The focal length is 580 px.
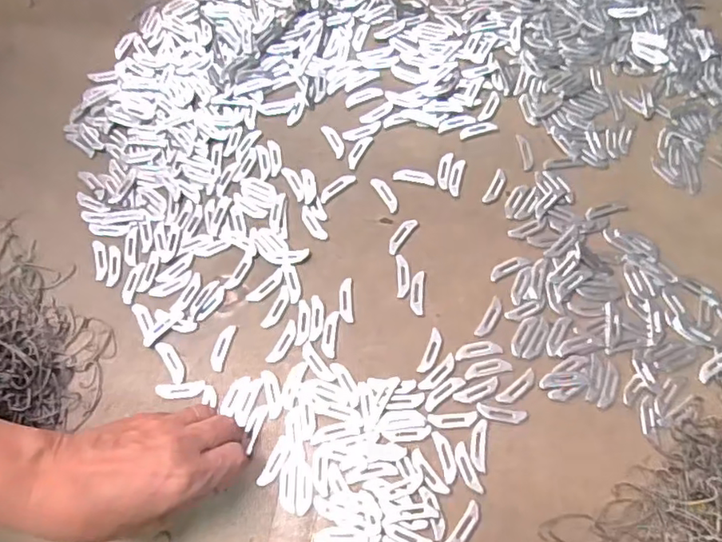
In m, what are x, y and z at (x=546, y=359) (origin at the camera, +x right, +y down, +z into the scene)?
(0.136, 0.065, 0.423)

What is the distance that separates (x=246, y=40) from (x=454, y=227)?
0.266 meters

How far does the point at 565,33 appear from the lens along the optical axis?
1.773 ft

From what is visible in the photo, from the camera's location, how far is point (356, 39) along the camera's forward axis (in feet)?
1.785

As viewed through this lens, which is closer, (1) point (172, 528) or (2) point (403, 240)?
(1) point (172, 528)

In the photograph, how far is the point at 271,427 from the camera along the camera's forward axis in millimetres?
411

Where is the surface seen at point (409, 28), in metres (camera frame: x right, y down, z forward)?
(0.046, -0.230, 0.548)

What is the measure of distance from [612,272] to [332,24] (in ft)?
1.112

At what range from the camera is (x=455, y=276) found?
1.478ft

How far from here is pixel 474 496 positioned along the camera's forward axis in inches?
15.26

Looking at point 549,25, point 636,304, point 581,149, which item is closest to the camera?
point 636,304

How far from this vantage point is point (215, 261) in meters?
0.462

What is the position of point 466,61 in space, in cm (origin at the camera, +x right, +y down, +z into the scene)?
(9.6, -19.1, 52.9)

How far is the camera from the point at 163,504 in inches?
12.83

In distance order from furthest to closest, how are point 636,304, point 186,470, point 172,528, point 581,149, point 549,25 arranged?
1. point 549,25
2. point 581,149
3. point 636,304
4. point 172,528
5. point 186,470

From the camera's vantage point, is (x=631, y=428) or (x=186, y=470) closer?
(x=186, y=470)

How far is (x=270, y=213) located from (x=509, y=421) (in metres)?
0.247

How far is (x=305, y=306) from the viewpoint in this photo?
44.5cm

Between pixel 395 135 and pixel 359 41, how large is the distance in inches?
4.36

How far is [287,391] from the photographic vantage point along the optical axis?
0.420m

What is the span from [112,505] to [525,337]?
293 mm

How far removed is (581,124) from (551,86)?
0.047m

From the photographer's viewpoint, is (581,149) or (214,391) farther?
(581,149)
